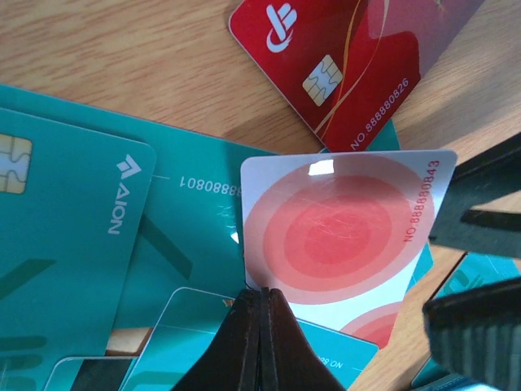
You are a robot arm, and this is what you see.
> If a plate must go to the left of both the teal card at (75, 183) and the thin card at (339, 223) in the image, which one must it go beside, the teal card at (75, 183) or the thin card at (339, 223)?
The teal card
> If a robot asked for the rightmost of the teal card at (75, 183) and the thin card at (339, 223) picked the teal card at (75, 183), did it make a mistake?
Yes
